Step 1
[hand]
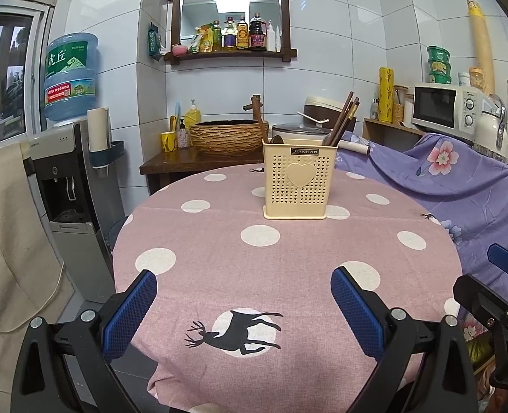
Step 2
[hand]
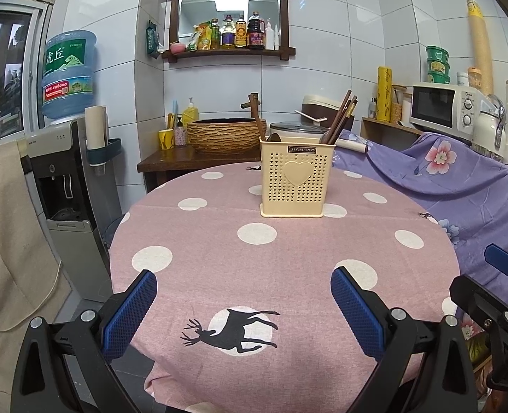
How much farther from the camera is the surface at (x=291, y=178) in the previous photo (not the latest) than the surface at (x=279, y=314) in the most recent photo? 0.170 meters
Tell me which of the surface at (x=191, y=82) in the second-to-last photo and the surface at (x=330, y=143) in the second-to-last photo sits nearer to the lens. the surface at (x=330, y=143) in the second-to-last photo
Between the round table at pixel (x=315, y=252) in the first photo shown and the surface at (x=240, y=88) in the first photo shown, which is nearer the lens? the round table at pixel (x=315, y=252) in the first photo shown
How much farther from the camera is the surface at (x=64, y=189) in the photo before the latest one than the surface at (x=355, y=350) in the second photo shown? 0.475 meters
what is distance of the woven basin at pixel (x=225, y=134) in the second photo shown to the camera 0.857 meters
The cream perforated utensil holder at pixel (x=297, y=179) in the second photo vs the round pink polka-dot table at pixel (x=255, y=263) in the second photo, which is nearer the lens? the round pink polka-dot table
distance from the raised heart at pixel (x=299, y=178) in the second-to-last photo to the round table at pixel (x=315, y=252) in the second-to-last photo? 0.143 meters
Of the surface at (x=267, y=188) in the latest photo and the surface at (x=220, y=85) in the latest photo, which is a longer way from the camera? the surface at (x=220, y=85) in the latest photo
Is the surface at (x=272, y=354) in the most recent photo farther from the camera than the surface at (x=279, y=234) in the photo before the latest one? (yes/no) no
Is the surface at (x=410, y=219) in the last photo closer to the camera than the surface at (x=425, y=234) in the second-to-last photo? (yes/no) no
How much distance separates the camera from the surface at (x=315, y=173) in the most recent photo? 0.404 meters
